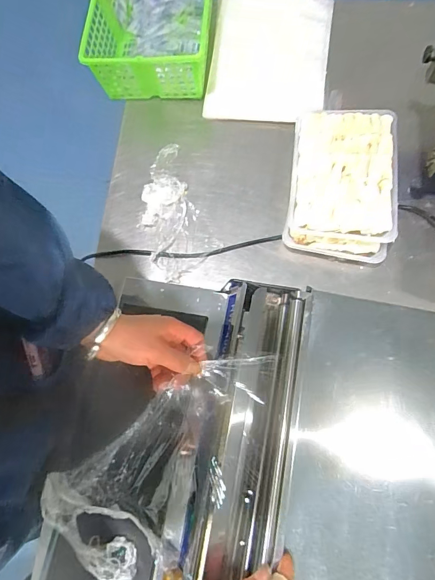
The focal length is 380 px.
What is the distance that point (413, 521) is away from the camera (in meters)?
0.412

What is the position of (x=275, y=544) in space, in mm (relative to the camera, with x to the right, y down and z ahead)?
(62, 273, 403)

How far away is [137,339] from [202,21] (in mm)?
714

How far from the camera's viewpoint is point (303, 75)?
70.3 cm

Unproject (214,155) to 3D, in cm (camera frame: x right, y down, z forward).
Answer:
(-0.7, -25.3, 70.8)

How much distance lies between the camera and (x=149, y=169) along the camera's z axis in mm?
682

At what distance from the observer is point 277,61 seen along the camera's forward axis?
0.718 m

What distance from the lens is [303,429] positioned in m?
0.443

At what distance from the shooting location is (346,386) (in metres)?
0.457

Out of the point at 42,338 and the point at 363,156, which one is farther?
the point at 363,156

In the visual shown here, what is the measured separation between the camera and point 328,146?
0.633m

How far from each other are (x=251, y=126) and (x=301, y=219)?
9.97 inches

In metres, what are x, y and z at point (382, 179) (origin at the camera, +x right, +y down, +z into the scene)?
(0.265, -0.177, 0.603)

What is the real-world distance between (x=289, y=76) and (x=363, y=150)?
220 millimetres

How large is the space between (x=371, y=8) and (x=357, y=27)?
8.8 cm

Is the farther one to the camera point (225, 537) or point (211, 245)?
point (211, 245)

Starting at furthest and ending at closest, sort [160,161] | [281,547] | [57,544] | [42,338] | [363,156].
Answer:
[160,161] > [363,156] > [57,544] > [281,547] > [42,338]

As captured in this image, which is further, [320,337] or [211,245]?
[211,245]

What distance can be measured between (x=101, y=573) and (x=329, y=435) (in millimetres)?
304

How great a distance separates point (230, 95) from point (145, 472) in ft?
2.149

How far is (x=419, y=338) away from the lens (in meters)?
0.471

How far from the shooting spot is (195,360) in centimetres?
43.1

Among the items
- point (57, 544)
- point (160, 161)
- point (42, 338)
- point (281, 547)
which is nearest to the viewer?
point (42, 338)
